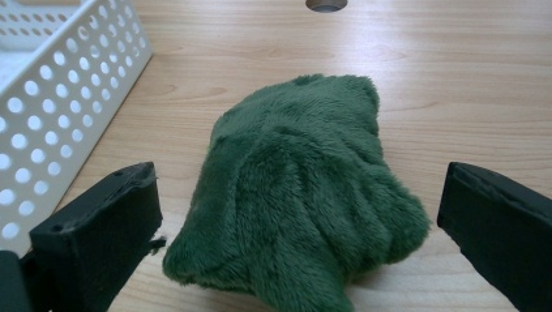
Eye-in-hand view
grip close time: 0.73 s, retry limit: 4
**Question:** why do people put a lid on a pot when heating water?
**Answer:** A lid traps heat and steam, so the water boils faster.

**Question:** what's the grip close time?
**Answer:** The grip close time is 0.73 s.

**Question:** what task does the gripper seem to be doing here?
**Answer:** It looks like the open gripper is lined up to grasp the fuzzy item on the table, or has just let it go.

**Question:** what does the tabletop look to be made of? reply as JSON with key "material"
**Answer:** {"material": "wood or wood-effect laminate"}

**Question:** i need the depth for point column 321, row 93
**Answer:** about 15.3 cm

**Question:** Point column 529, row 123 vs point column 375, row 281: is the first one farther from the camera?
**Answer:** yes

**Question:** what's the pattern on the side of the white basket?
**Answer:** It has rows of round holes.

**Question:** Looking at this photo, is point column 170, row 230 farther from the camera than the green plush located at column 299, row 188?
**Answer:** yes

